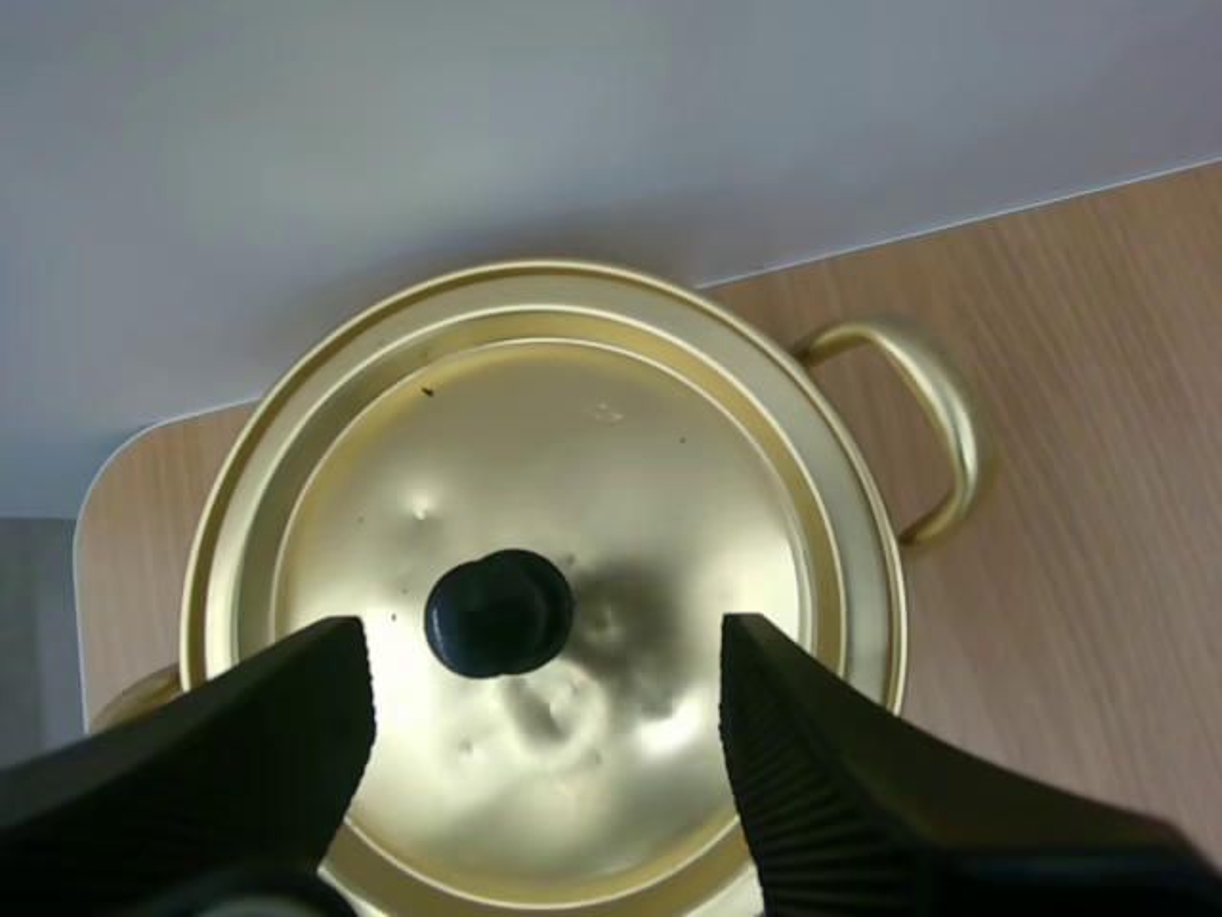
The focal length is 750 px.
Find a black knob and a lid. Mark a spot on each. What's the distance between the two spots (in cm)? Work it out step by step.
Black knob: at (503, 614), depth ≈ 14.7 cm
Lid: at (573, 574), depth ≈ 17.1 cm
Difference in the image plane ≈ 1.3 cm
Depth difference = 17.1 − 14.7 = 2.4 cm
Straight-line distance = √(difference in the image plane² + depth difference²) = √(1.3² + 2.4²) = 2.7 cm
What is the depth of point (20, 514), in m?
0.370
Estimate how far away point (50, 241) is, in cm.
15.2
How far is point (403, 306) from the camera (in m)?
0.183
